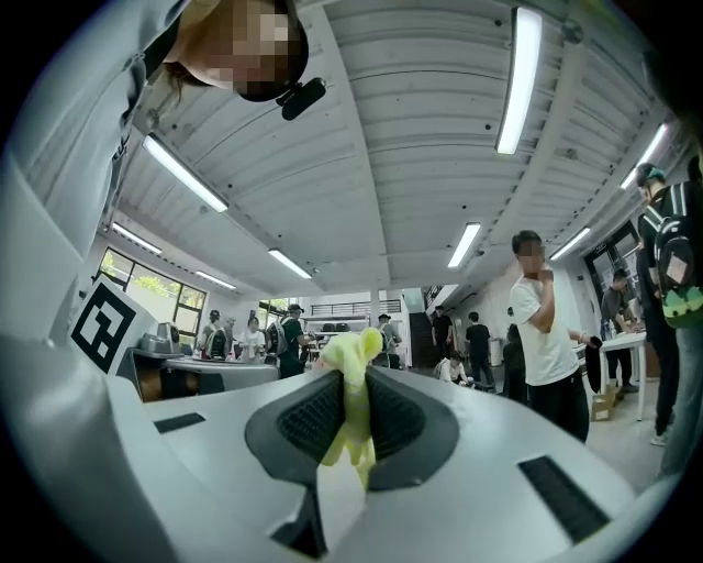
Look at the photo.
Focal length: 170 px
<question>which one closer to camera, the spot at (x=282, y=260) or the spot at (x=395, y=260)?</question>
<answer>spot at (x=282, y=260)</answer>
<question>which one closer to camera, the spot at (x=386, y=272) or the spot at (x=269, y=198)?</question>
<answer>spot at (x=269, y=198)</answer>
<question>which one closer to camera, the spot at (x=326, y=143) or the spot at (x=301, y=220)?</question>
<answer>spot at (x=326, y=143)</answer>
